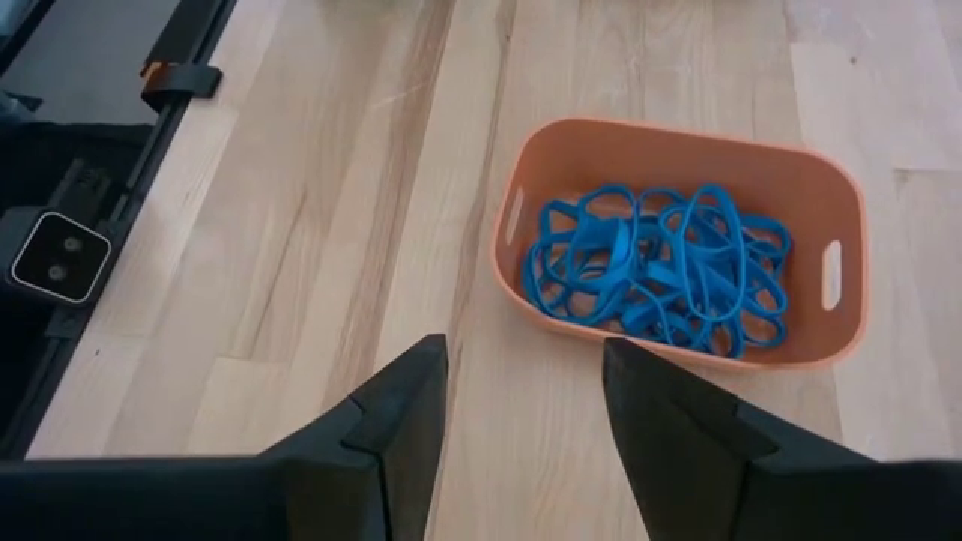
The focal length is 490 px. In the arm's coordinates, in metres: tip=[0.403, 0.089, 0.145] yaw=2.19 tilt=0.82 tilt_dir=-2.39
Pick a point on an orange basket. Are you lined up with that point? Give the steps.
Orange basket: pixel (582, 155)
Spot straight below the gripper: (544, 440)
Error right in the picture: about 0.027 m
Error up in the picture: about 0.138 m
Picture right, in the arm's axes = (cos(yaw), sin(yaw)) = (cos(2.19), sin(2.19)) = (-0.580, 0.814)
Picture up, in the arm's axes = (-sin(yaw), cos(yaw)) = (-0.814, -0.580)
Move = error right * picture right + error up * picture up = 0.027 * (-0.580, 0.814) + 0.138 * (-0.814, -0.580) = (-0.128, -0.058) m
Target = tip + move = (0.403, 0.089) + (-0.128, -0.058) = (0.275, 0.031) m
Length of the move = sqrt((-0.128)^2 + (-0.058)^2) = 0.141 m
Lined up (within 0.02 m)? 0.141 >= 0.02, so no
